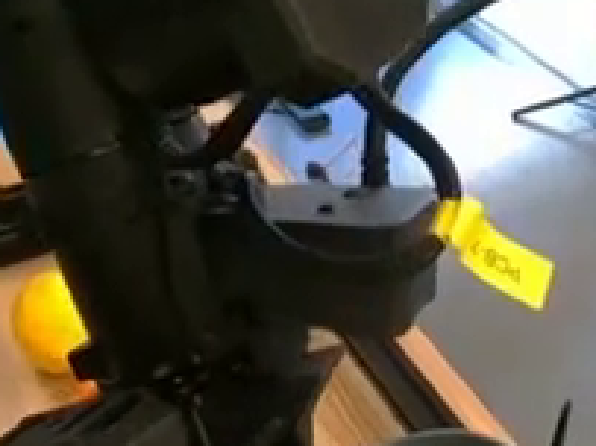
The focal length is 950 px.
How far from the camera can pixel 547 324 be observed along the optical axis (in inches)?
75.54

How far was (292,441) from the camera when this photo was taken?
28.8 centimetres

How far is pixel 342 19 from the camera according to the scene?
0.722ft

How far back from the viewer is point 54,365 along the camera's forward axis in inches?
21.24

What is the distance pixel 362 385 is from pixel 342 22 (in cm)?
33.1

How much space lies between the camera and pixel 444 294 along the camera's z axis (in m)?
2.033

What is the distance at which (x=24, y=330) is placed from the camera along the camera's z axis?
1.774ft

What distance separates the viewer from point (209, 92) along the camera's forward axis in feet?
0.785

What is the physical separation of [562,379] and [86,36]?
5.480ft

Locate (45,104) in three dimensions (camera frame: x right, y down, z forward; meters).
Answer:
(-0.066, -0.030, 0.252)

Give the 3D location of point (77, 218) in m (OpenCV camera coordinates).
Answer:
(-0.059, -0.001, 0.259)

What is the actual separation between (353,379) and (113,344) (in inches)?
10.88

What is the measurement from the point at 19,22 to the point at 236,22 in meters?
0.064

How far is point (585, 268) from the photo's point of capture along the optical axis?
6.785ft

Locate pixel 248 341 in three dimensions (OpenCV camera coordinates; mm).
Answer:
(-14, 34, 271)

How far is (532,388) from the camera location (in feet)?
5.800
